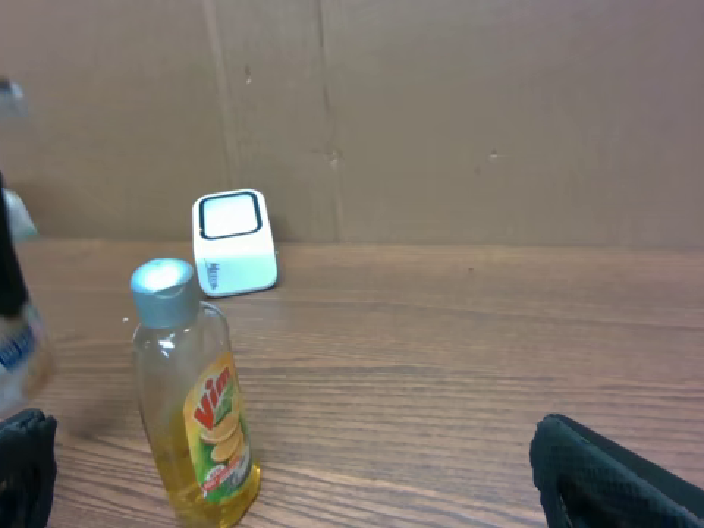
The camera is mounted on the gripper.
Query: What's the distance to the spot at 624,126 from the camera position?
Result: 0.536 m
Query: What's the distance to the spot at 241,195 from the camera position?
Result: 0.585 m
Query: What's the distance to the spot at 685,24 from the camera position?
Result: 0.487 m
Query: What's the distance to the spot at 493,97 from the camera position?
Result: 0.547 m
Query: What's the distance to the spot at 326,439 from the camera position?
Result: 0.338 m
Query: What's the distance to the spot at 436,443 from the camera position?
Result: 0.332 m
